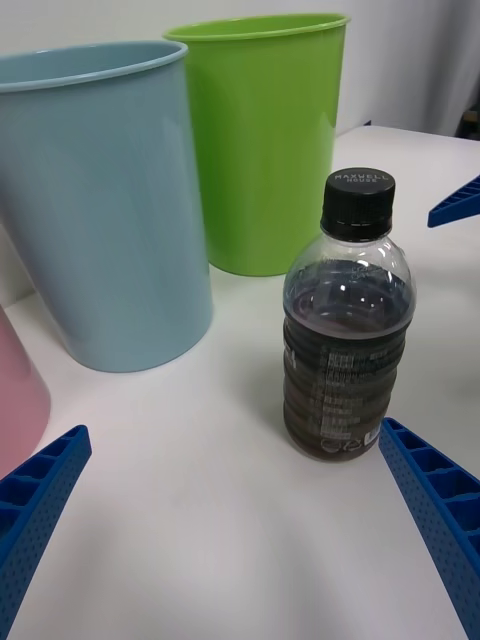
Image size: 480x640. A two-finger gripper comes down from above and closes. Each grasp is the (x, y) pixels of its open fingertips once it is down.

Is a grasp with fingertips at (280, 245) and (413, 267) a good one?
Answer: Yes

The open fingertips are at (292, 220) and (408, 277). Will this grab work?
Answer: Yes

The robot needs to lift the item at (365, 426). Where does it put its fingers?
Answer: [[273, 254], [441, 244]]

